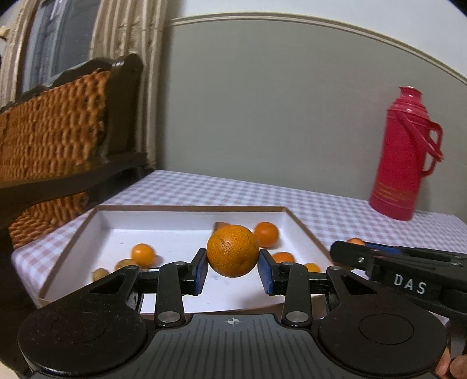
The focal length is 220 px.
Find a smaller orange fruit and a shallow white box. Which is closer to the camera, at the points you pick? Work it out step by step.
Smaller orange fruit: pixel (143, 254), depth ≈ 25.0 cm
Shallow white box: pixel (175, 231), depth ≈ 34.8 cm
Depths: 25.0 < 34.8
Closer to the camera: smaller orange fruit
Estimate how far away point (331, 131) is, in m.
0.577
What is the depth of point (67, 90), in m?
0.530
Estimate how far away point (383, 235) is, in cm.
38.8
